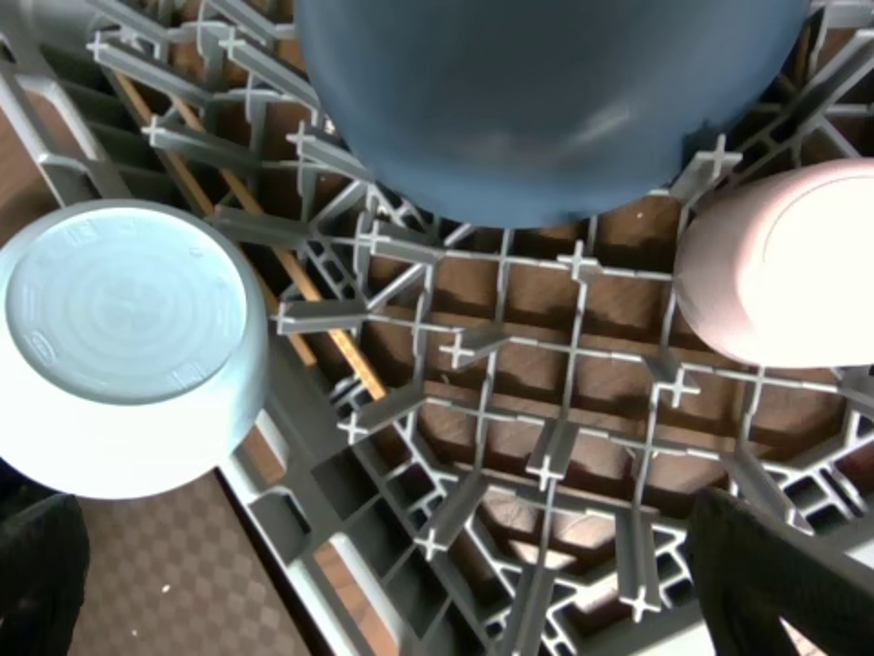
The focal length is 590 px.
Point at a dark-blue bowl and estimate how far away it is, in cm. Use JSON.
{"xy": [539, 92], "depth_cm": 19.8}
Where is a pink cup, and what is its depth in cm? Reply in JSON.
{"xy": [813, 257], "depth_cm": 15.7}
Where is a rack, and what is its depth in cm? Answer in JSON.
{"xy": [539, 420], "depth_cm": 28.8}
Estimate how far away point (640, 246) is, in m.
0.273
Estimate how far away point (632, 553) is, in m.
0.255
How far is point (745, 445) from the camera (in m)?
0.253
